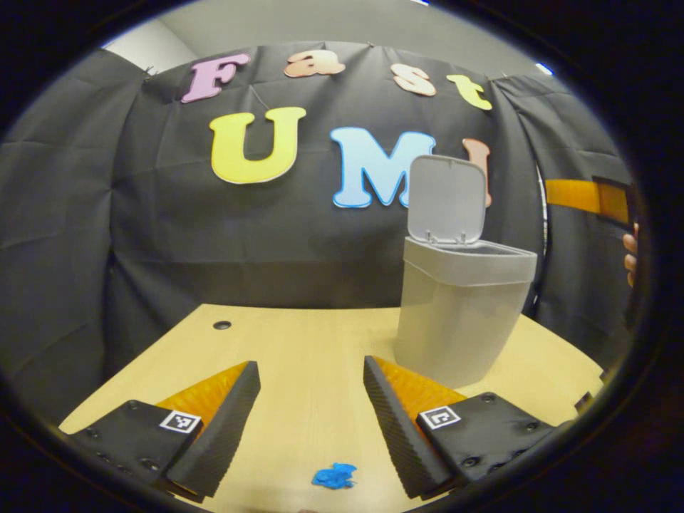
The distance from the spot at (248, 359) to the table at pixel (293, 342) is 13.5 centimetres.
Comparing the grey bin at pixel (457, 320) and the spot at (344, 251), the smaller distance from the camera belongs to the grey bin at pixel (457, 320).
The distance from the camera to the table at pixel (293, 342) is 54.7 centimetres.
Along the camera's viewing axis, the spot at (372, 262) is 79.5 centimetres out.
